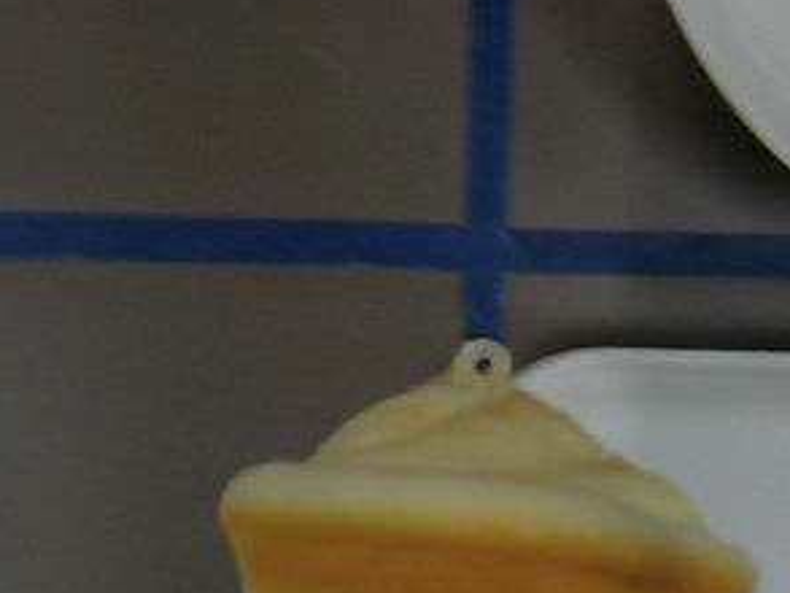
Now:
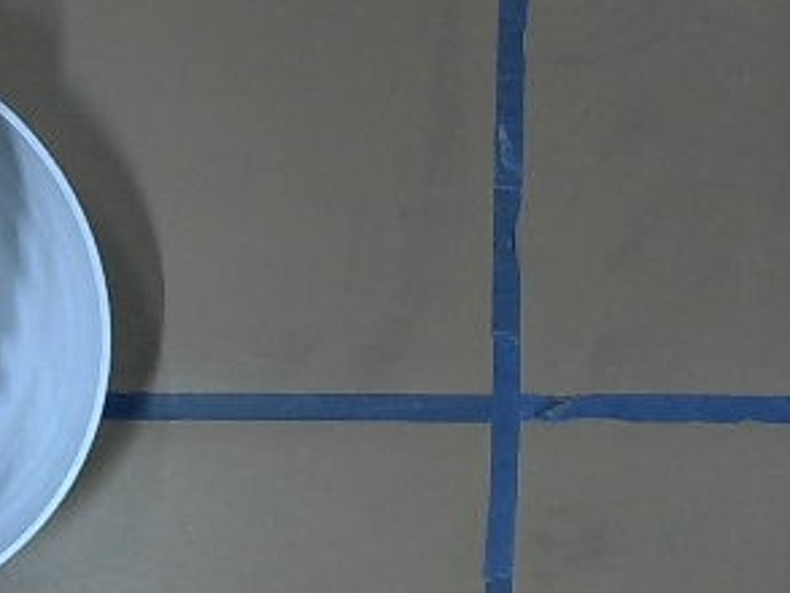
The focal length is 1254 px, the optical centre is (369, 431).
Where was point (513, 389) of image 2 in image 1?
out of view
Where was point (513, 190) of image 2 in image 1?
out of view
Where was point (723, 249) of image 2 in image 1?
out of view
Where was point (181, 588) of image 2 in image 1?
out of view
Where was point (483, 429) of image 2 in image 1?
out of view
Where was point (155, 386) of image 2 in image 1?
out of view
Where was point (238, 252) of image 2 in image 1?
out of view
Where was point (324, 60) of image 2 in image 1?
out of view
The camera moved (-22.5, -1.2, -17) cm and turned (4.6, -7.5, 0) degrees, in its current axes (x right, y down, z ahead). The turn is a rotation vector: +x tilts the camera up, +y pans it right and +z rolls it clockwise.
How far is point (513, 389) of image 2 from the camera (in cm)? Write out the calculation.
Same point in image 1: out of view, so can't triangulate
Depth ≈ 44.5 cm
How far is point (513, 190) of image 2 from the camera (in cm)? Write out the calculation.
Same point in image 1: out of view, so can't triangulate
Depth ≈ 43.4 cm
